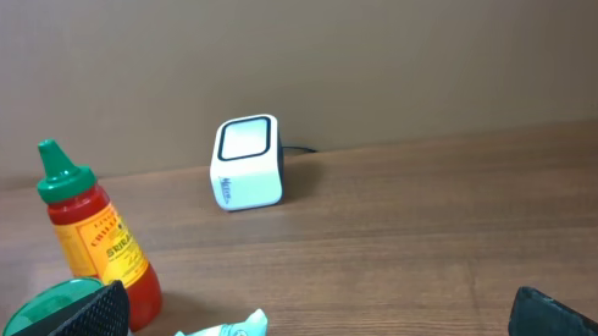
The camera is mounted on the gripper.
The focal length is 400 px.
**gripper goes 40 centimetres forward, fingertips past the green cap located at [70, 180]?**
Yep.

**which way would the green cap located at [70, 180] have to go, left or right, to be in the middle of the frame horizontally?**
right

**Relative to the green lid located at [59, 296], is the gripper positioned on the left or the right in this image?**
right

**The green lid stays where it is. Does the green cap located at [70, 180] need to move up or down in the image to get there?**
down

